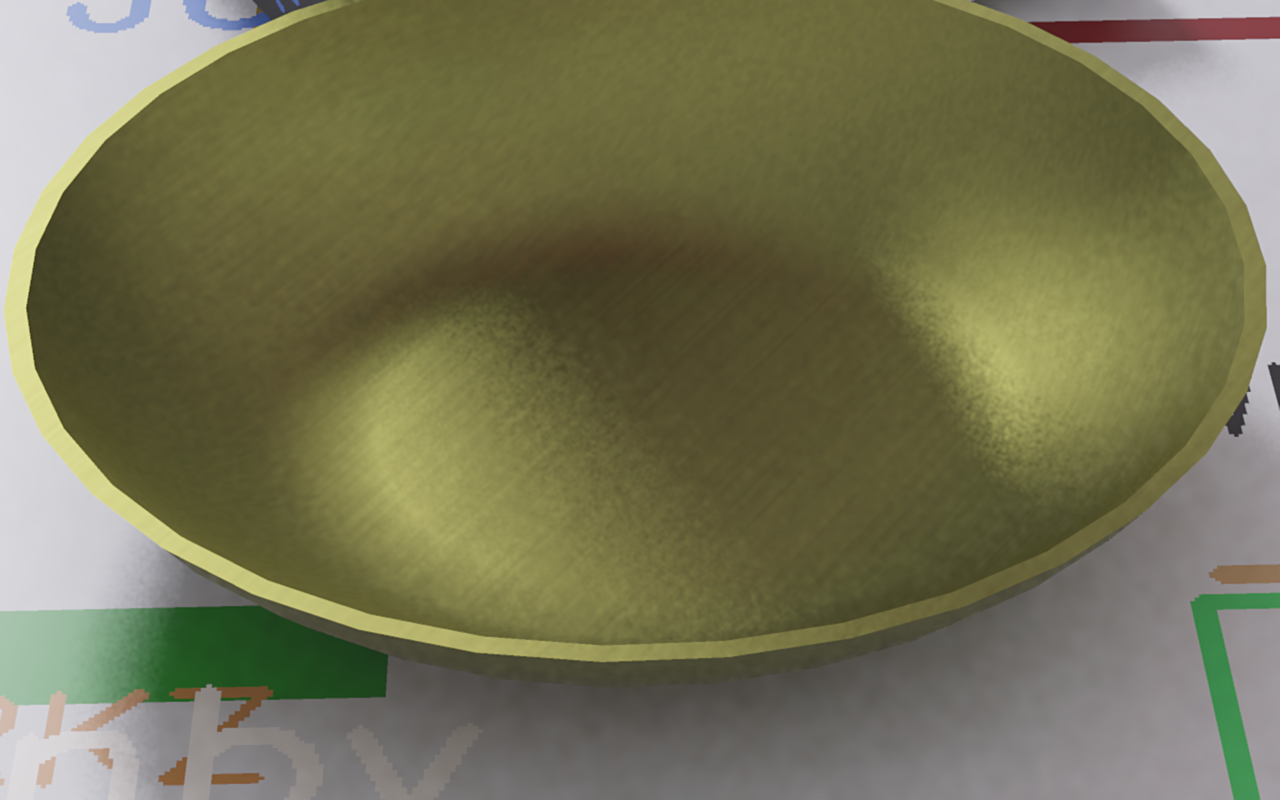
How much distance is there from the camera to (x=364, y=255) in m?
0.55

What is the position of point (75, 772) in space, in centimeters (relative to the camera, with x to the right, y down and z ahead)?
(-7.2, 4.8, 46.5)

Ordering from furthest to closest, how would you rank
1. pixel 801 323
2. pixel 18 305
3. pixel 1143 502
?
1. pixel 801 323
2. pixel 18 305
3. pixel 1143 502

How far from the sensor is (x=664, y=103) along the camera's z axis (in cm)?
56.5

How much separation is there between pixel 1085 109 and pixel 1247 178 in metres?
0.05

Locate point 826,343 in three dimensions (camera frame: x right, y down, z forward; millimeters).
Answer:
(27, -8, 533)

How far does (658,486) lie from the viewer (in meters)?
0.51

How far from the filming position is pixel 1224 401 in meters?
0.47

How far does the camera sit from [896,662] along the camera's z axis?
0.48 meters

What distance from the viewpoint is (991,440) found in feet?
1.68

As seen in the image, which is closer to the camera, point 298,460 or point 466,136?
point 298,460

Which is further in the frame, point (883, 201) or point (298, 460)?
point (883, 201)

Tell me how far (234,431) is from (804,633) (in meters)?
0.11

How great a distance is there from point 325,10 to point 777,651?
6.51 inches

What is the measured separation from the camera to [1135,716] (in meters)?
0.47

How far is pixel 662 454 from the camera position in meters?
0.51

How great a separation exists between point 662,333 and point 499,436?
0.112ft

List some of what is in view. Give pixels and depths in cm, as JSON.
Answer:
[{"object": "bowl", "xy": [635, 324], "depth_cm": 53.8}]
